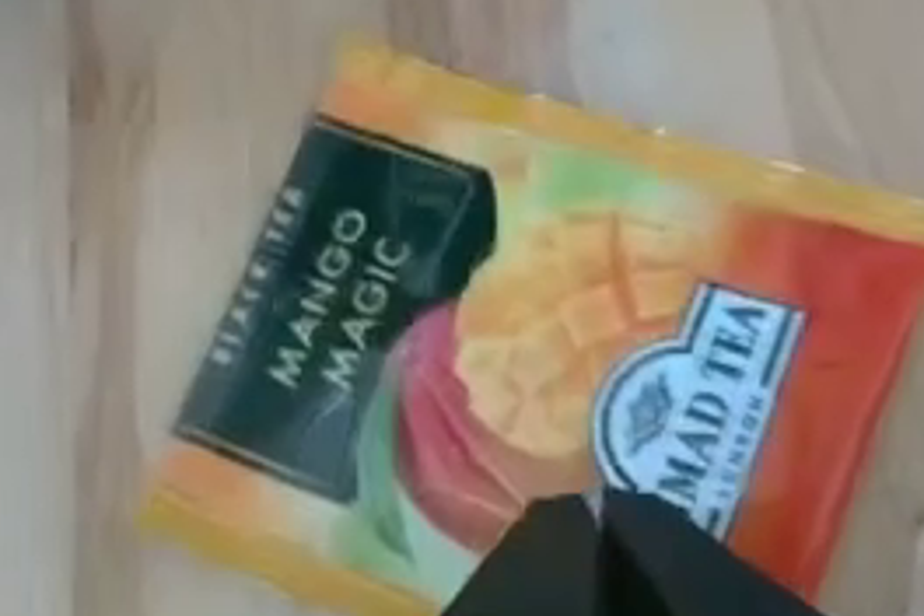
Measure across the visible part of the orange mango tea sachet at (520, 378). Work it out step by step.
Physical size ≈ 7.7 cm
Edge pixels: (233, 298), (856, 473)
Size in the image = √((856 − 233)² + (473 − 298)²) = 647 px
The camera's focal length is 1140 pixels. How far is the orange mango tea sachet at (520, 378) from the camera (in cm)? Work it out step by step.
Depth = focal length × physical size ÷ size in the image = 1140 × 7.7 ÷ 647 = 13.6 cm
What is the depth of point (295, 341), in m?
0.139
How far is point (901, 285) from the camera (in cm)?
12.3
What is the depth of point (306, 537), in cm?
13.3
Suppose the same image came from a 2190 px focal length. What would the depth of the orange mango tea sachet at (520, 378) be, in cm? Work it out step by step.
Depth = focal length × physical size ÷ size in the image = 2190 × 7.7 ÷ 647 = 26.1 cm
